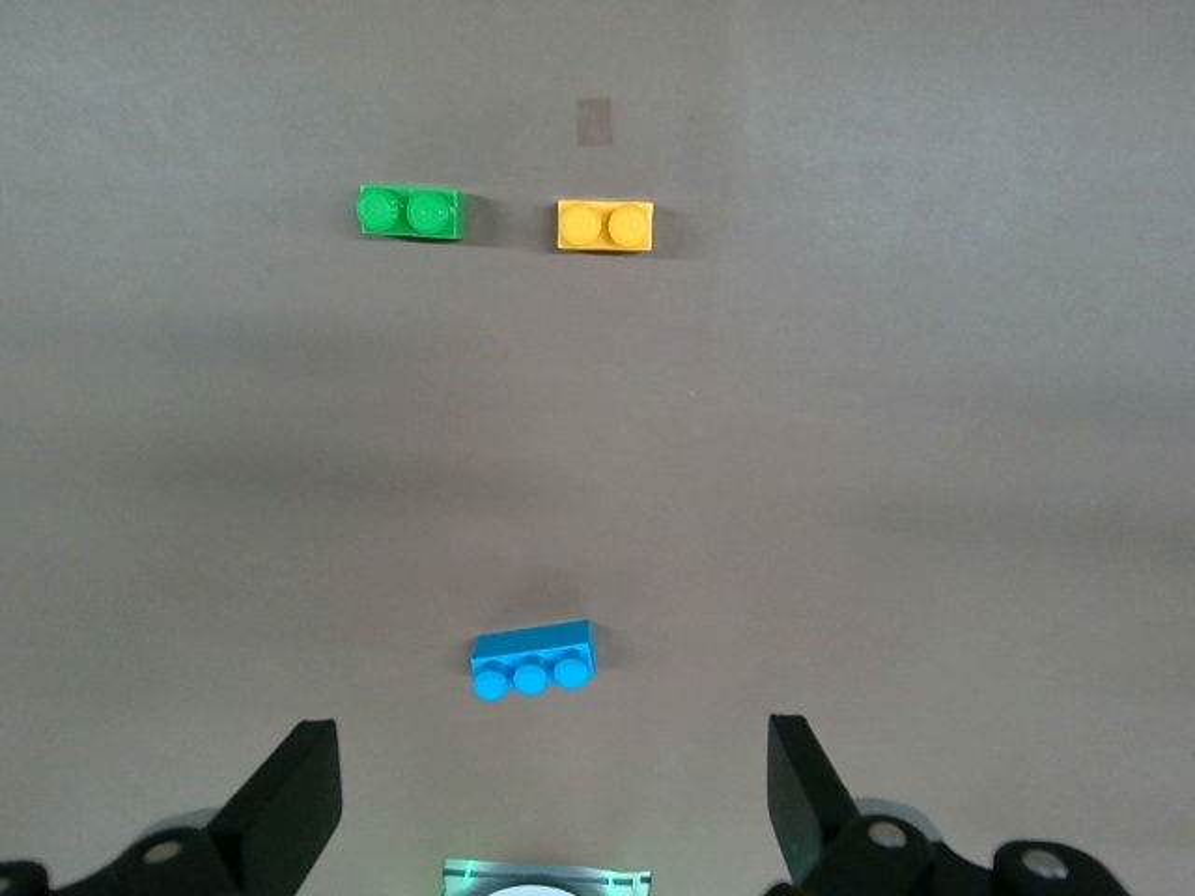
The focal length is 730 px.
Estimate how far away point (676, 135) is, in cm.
49.7
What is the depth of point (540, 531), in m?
0.579
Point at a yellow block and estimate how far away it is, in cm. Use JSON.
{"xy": [590, 224], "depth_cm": 46.7}
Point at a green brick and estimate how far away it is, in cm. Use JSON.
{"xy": [393, 210], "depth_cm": 46.4}
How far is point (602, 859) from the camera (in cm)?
67.7
